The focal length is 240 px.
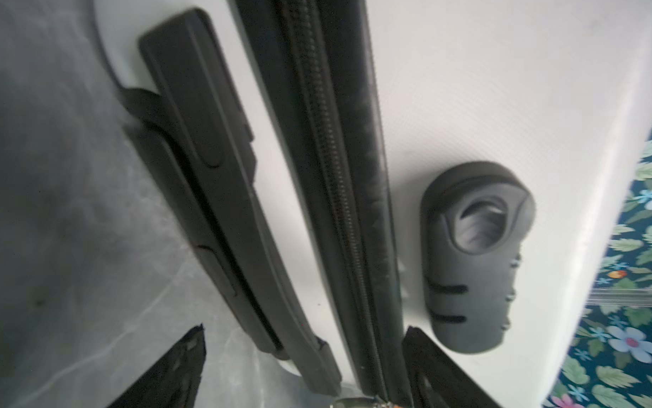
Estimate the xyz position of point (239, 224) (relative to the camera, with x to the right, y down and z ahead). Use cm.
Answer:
(-3.6, 0.8, 9.5)

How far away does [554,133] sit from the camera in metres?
0.073

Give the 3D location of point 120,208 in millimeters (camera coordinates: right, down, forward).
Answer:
(-103, 2, 111)

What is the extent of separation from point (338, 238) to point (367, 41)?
0.228 feet

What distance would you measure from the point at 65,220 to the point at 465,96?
15.4cm

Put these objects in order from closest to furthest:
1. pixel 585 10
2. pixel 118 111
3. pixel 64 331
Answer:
1. pixel 585 10
2. pixel 64 331
3. pixel 118 111

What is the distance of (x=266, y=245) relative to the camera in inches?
3.92

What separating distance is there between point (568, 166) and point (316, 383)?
171 millimetres

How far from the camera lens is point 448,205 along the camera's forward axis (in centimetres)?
7.8

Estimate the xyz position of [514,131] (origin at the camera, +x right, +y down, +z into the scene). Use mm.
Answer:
(55, -20, 74)

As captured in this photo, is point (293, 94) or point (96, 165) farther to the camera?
point (96, 165)

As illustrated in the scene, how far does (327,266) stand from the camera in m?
0.119

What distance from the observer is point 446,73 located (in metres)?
0.069

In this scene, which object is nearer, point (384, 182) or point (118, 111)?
point (384, 182)

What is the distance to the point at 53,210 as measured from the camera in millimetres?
88

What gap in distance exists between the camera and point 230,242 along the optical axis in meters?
0.100

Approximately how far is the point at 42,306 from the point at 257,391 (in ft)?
0.547

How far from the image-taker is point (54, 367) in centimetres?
8.3

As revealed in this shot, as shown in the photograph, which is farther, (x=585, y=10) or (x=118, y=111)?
(x=118, y=111)

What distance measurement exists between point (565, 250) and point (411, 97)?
8.0 centimetres

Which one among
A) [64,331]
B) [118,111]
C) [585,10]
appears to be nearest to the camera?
[585,10]

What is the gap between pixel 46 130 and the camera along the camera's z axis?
0.289 feet
